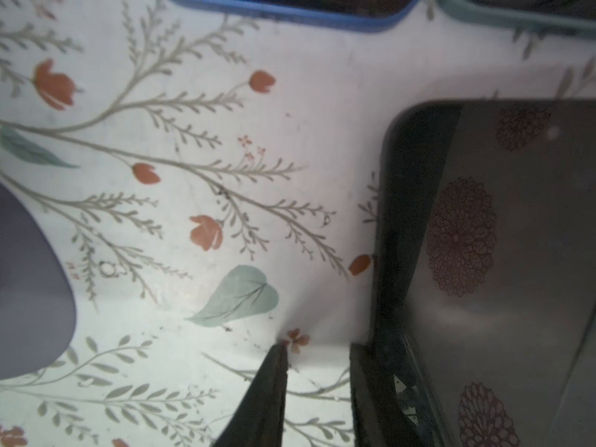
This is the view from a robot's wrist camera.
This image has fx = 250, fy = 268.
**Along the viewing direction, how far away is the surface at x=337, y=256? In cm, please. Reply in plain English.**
The range from the camera to the surface at x=337, y=256 is 8.5 cm.

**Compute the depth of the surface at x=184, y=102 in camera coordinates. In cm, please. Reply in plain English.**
The surface at x=184, y=102 appears at a camera distance of 7.4 cm.

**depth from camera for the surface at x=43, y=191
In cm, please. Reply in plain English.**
From the lens, the surface at x=43, y=191 is about 8.5 cm away.

